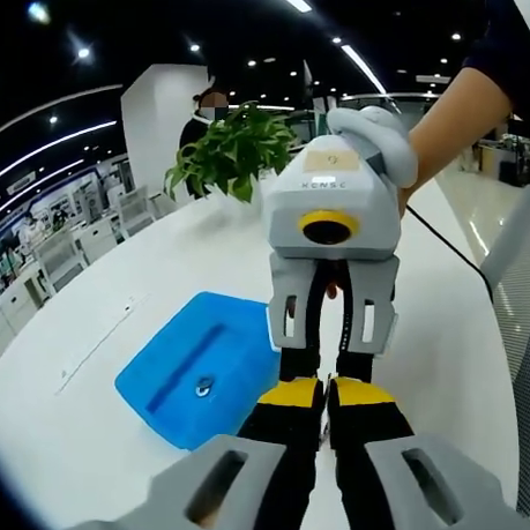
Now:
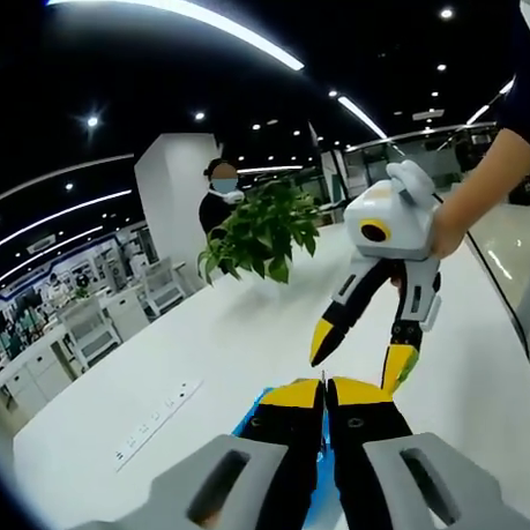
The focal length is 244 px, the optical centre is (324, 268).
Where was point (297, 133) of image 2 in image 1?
[293, 74]
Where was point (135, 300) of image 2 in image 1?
[109, 231]
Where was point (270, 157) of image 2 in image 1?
[263, 95]
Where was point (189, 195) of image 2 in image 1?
[173, 127]
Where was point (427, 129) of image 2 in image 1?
[429, 93]
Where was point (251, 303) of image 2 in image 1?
[213, 223]
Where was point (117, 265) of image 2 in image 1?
[94, 196]
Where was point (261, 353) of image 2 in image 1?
[210, 268]
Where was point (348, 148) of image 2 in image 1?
[344, 96]
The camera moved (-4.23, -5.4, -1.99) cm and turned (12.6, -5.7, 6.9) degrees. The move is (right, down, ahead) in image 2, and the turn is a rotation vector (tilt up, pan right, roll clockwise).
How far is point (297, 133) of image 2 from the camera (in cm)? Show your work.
In image 1: (293, 74)
Lens distortion: too large to triangulate
Depth by eye ~ 455.7 cm
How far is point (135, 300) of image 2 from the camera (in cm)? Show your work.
In image 1: (109, 231)
Lens distortion: too large to triangulate
Depth by eye ~ 198.0 cm
